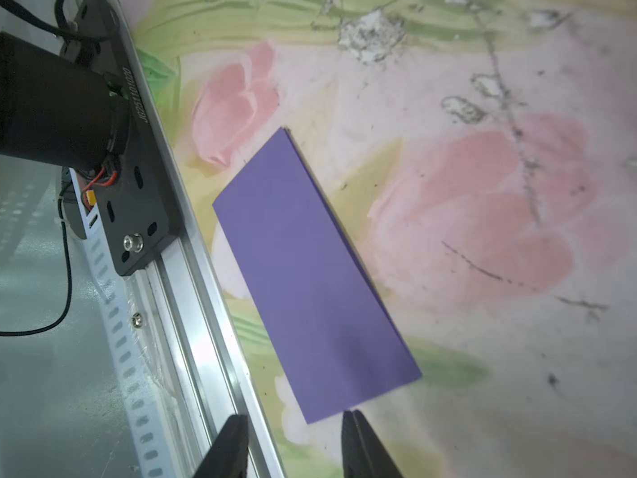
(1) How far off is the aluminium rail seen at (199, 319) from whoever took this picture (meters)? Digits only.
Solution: 0.185
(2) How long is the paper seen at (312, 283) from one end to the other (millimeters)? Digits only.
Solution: 121
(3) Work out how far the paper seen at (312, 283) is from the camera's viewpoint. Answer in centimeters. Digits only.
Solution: 14.1
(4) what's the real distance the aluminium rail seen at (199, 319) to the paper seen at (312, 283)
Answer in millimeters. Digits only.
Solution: 83
